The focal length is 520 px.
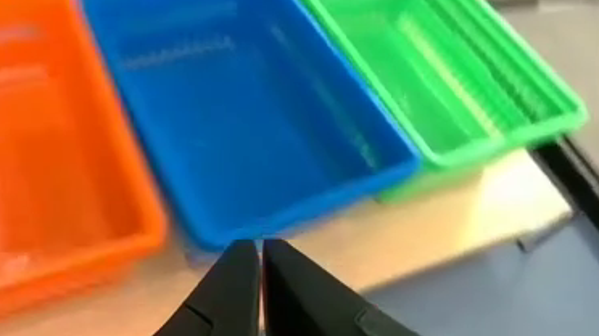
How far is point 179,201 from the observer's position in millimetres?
212

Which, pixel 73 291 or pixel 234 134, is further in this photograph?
pixel 234 134

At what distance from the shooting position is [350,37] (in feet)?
1.205

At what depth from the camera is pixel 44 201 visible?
0.814ft

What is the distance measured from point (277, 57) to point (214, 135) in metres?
0.062

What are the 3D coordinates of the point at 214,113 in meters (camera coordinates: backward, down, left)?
(-0.311, -0.033, 0.051)

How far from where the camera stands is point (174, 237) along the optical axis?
0.255 metres

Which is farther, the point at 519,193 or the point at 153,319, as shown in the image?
the point at 519,193

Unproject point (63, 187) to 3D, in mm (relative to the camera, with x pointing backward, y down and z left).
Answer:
(-255, 10, 122)

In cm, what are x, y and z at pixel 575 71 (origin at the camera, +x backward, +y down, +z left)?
(-229.3, -38.6, -109.8)

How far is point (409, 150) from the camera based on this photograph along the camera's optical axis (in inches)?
9.96

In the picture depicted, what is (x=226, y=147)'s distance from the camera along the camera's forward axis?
0.299 m

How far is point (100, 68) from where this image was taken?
0.227 m

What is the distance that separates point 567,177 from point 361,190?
10.03 inches

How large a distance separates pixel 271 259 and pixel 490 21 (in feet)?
0.975

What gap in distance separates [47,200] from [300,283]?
21.0cm

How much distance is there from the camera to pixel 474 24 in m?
0.349

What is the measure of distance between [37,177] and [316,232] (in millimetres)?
150

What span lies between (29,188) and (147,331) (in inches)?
3.82

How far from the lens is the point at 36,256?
230 millimetres
